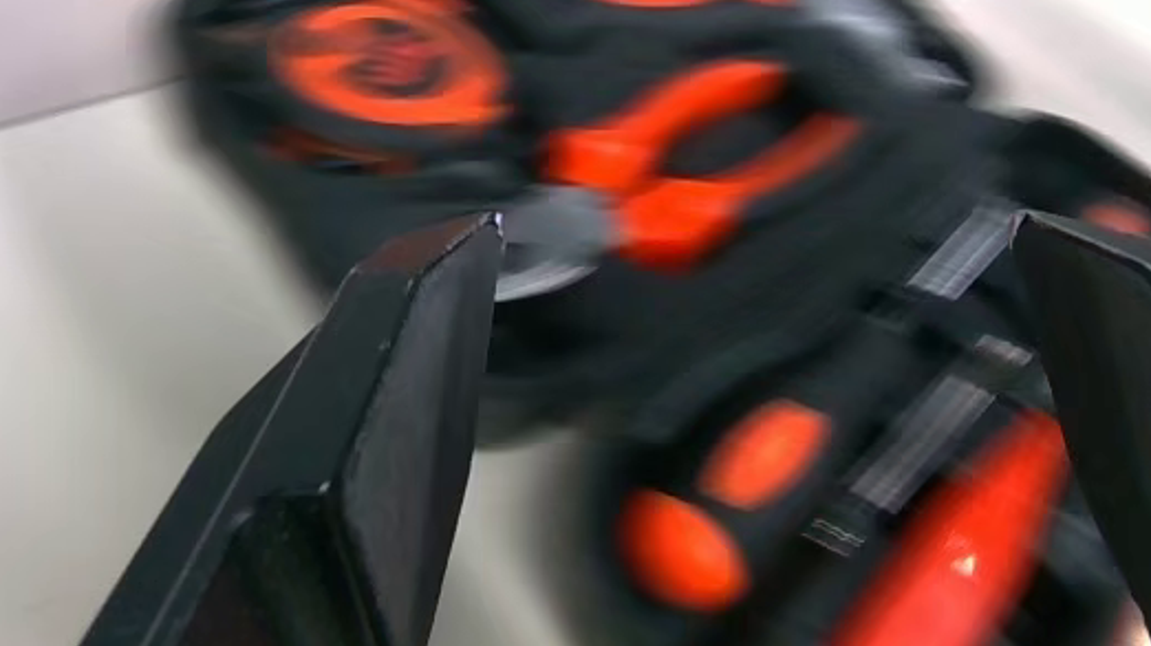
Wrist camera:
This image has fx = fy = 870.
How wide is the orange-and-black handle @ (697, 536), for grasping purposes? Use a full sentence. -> From the image, the width of the orange-and-black handle @ (697, 536) is estimated at 0.026 m.
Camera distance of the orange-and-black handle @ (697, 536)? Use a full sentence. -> The orange-and-black handle @ (697, 536) sits 0.165 m from the camera.
